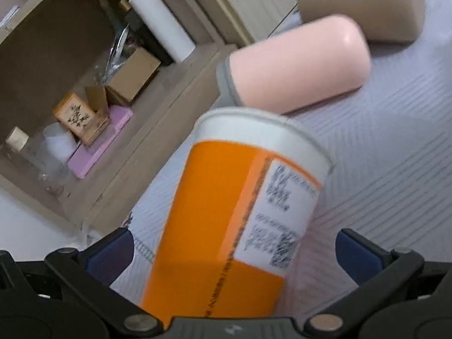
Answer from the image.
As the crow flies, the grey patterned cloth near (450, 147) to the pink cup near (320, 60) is 10.6 centimeters.
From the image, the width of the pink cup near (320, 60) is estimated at 5.7 centimeters.
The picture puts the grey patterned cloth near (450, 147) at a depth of 16.2 centimeters.
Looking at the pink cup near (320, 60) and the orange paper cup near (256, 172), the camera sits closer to the orange paper cup.
